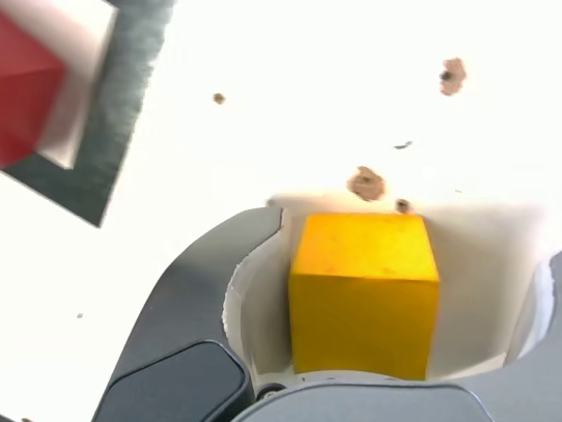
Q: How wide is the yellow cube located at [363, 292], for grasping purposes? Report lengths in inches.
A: 1.5 inches
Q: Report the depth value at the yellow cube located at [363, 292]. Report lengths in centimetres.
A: 10.8 centimetres
